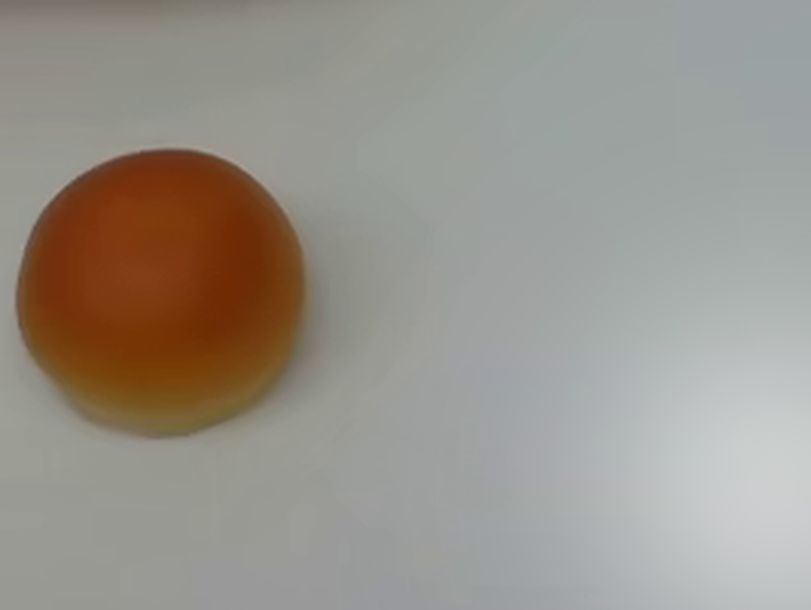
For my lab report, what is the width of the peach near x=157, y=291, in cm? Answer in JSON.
{"estimate_cm": 6.5}
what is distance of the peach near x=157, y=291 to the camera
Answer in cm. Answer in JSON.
{"estimate_cm": 41.2}
